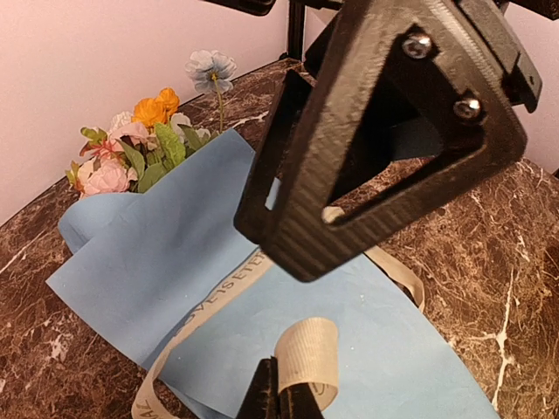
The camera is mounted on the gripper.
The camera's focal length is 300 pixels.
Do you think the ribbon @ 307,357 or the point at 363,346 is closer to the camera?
Pretty sure it's the ribbon @ 307,357.
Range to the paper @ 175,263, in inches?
Depth: 8.7 in.
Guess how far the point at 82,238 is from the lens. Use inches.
Close to 9.3 in.
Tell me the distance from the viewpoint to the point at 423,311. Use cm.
Roughly 25.7 cm from the viewpoint.
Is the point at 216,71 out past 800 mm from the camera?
No.
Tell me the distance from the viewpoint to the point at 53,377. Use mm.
Roughly 203 mm.
